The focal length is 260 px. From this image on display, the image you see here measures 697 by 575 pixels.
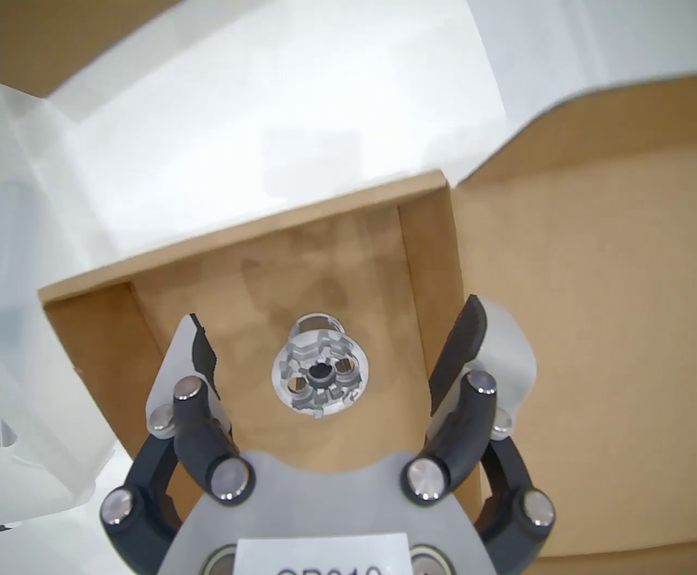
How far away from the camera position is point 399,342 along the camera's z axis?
0.710 feet

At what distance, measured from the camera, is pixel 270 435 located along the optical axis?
0.23 metres

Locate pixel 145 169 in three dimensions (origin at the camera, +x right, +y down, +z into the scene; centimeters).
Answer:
(-13.4, -8.0, 17.3)

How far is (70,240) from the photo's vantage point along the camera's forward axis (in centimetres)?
17.9

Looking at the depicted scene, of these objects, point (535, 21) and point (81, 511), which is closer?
point (535, 21)

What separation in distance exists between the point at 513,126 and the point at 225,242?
0.22 m

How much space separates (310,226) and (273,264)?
3.9cm

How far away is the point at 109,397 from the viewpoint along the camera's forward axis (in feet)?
0.47

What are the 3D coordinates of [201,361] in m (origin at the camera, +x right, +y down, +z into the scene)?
(-0.051, 0.028, 0.096)

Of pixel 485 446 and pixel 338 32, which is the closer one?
pixel 485 446

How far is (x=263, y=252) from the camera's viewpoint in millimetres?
186

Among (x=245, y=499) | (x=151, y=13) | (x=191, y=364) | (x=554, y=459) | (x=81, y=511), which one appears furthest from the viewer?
(x=81, y=511)

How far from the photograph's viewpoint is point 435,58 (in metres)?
0.17

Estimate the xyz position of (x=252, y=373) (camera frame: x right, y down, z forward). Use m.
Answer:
(-0.071, 0.072, 0.211)

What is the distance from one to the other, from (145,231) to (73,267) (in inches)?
2.44

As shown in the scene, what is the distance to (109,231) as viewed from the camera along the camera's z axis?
0.18 meters

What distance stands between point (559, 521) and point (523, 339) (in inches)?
8.36

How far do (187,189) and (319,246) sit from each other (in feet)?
0.33

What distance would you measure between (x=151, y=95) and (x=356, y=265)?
17.9 centimetres

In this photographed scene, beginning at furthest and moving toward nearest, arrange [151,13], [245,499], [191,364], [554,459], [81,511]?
[81,511] → [554,459] → [151,13] → [191,364] → [245,499]

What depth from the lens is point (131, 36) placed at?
0.15 meters

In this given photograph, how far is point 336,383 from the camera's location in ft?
0.52

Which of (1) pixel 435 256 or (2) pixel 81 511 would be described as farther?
(2) pixel 81 511
